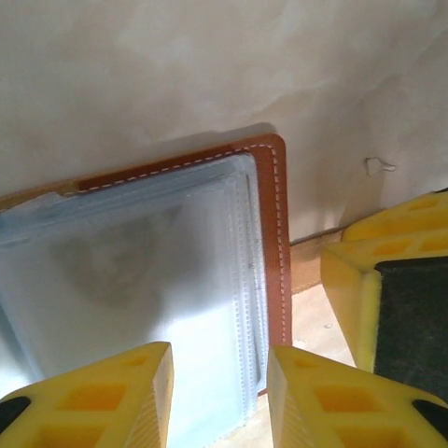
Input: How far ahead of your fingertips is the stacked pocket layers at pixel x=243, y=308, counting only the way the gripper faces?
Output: 2.4 cm
